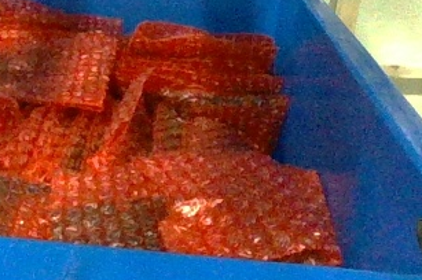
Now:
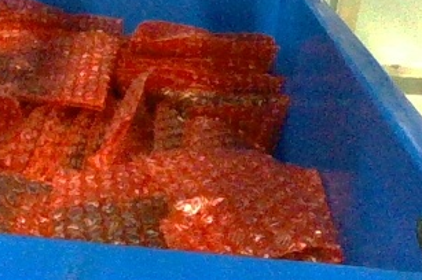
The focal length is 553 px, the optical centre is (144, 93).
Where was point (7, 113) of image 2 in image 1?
[6, 114]
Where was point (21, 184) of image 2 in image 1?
[19, 185]
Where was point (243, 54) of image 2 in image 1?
[243, 54]
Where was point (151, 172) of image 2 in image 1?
[150, 173]
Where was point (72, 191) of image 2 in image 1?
[70, 192]
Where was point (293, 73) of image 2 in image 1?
[292, 74]
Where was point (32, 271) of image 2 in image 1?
[29, 274]
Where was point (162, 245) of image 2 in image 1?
[161, 246]
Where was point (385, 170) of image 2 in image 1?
[384, 172]
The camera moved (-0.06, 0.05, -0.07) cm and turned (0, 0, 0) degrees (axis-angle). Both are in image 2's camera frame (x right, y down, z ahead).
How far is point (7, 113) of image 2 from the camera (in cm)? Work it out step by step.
Match in image 1: (6, 114)
Lens distortion: small
Corrected for the turn = (6, 114) rotated by (0, 0, 0) degrees = (6, 114)
Parallax in x = 6 - 7 = -1 px, too small to triangulate
Depth by eye: about 39.2 cm
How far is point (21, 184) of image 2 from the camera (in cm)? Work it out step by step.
Match in image 1: (19, 185)
Lens distortion: small
Corrected for the turn = (19, 185) rotated by (0, 0, 0) degrees = (19, 185)
Parallax in x = 19 - 21 = -2 px, too small to triangulate
Depth by eye: about 32.2 cm
